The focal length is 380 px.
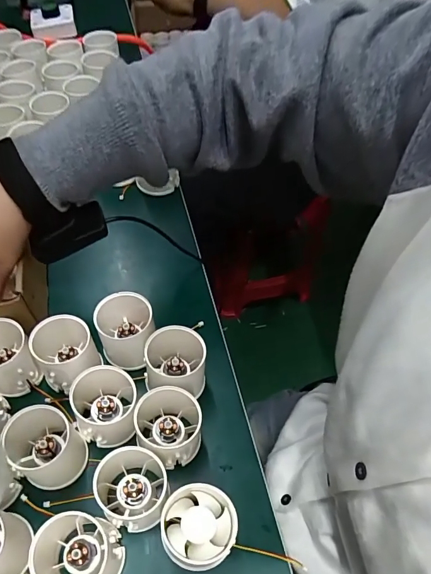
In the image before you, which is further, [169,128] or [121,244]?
[121,244]

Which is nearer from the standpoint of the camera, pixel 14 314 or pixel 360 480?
pixel 360 480

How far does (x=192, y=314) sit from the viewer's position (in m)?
0.396

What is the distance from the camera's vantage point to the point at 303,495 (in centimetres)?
37.4

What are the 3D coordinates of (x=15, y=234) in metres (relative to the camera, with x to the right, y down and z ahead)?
(-0.166, -0.035, 0.319)

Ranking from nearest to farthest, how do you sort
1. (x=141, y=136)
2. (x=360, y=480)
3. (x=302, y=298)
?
(x=360, y=480), (x=141, y=136), (x=302, y=298)

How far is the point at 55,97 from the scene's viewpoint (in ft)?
1.868

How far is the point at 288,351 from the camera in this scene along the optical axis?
145.8 cm

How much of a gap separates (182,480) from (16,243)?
0.243 meters

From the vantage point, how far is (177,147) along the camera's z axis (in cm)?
33.9

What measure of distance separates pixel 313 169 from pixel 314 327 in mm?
1170

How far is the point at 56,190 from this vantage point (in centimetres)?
31.7

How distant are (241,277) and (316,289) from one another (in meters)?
0.288

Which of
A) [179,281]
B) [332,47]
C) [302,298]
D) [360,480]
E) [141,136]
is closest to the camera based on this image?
[360,480]

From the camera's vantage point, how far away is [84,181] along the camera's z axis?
1.062 ft

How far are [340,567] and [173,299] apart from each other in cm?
32.4

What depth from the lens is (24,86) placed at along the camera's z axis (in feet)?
1.918

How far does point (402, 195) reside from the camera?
0.902 ft

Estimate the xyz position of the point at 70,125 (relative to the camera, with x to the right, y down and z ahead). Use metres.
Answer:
(-0.111, -0.110, 0.317)

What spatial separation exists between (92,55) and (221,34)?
401 millimetres

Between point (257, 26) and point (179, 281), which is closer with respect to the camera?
point (257, 26)

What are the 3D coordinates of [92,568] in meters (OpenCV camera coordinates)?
(-0.087, 0.198, 0.220)

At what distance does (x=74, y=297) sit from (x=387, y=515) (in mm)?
349
